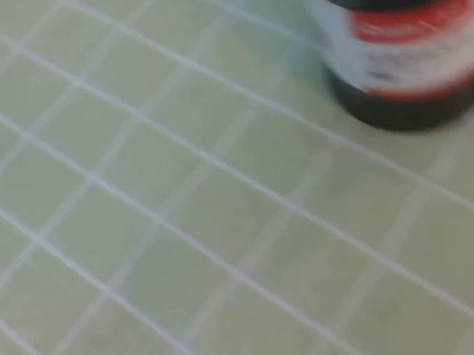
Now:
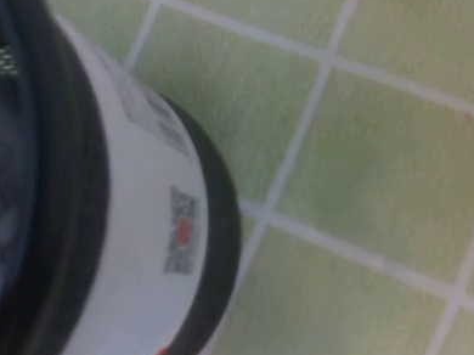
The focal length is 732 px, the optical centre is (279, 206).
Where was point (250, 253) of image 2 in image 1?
out of view
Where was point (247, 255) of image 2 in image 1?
out of view
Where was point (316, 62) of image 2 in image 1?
out of view
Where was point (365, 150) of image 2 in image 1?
out of view
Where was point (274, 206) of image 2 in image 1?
out of view
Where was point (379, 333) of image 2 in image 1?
out of view
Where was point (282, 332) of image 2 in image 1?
out of view
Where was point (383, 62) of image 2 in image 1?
out of view
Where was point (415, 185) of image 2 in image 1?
out of view
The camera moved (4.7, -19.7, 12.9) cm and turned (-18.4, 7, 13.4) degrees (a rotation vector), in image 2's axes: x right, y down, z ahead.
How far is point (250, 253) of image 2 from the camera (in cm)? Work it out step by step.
In image 1: out of view, so can't triangulate
Depth: about 17.9 cm
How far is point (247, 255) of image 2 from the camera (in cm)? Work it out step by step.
In image 1: out of view, so can't triangulate
Depth: about 18.0 cm
